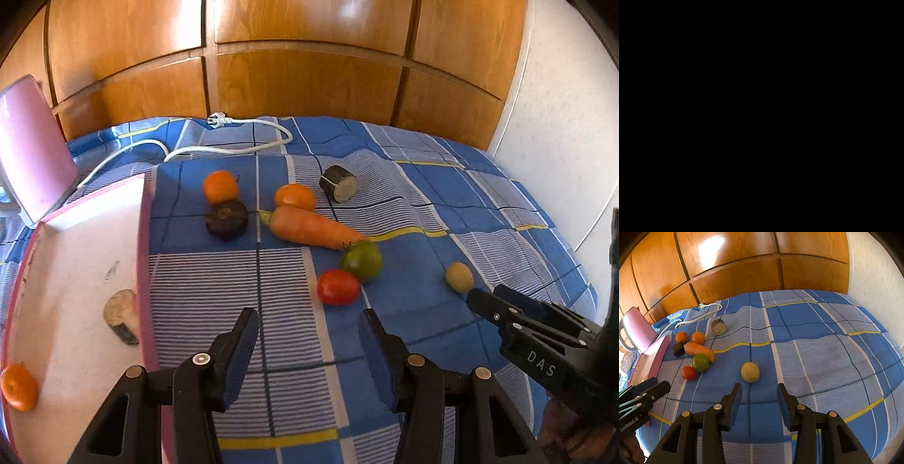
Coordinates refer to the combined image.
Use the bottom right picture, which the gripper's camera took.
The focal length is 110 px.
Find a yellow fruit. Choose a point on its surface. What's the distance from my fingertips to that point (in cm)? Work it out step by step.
Where the fingertips would meet: pixel (759, 387), depth ≈ 12.9 cm
Yellow fruit: pixel (750, 372), depth ≈ 13.9 cm
Ahead = object depth - fingertip depth = 13.9 - 12.9 = 1.0 cm
Right of the fingertips ≈ -1.2 cm
Down from the fingertips ≈ -1.6 cm
Total distance = √(ahead² + right² + down²) = √(1.0² + (-1.2)² + (-1.6)²) = 2.2 cm
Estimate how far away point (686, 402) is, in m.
0.137
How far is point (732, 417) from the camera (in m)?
0.072
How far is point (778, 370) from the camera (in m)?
0.151
